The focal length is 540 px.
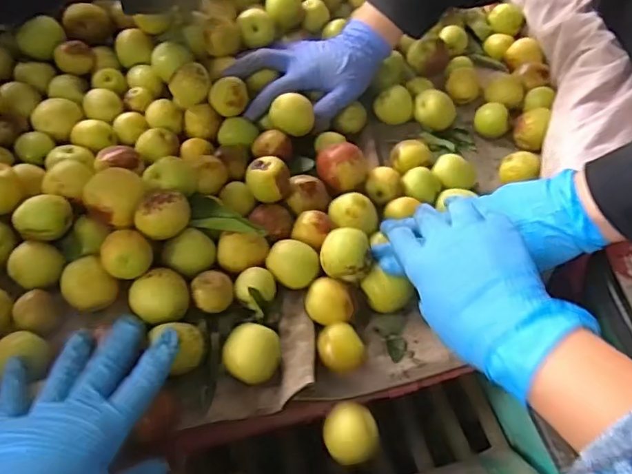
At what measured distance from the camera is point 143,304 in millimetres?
373

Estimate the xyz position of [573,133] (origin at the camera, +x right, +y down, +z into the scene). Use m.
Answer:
(0.218, -0.088, 0.456)

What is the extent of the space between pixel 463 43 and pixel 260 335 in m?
0.455

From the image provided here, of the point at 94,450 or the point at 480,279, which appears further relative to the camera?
the point at 480,279

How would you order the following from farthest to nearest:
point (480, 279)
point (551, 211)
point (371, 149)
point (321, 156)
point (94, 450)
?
point (371, 149) → point (321, 156) → point (551, 211) → point (480, 279) → point (94, 450)

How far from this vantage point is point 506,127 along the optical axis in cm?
55.2

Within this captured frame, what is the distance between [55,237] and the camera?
0.383 meters

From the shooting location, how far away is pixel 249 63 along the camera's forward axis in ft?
1.640

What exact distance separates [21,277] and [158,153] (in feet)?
0.499

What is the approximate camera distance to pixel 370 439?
14.03 inches

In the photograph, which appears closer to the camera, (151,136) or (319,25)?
(151,136)

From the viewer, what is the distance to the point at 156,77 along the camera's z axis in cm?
51.7

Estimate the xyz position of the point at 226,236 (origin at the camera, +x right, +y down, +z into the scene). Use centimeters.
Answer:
(-6.8, 0.0, 41.0)

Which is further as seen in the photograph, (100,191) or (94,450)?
(100,191)

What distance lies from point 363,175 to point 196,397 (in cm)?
22.6

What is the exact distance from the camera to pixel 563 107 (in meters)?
0.501

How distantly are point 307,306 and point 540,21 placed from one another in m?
0.455

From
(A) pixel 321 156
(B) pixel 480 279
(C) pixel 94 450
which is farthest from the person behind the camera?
(A) pixel 321 156

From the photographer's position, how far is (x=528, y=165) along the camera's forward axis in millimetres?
492

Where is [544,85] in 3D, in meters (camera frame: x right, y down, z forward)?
(0.250, -0.165, 0.587)

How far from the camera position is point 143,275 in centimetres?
37.8

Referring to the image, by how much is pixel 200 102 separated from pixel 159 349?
250 millimetres

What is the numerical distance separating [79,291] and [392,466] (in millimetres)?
279
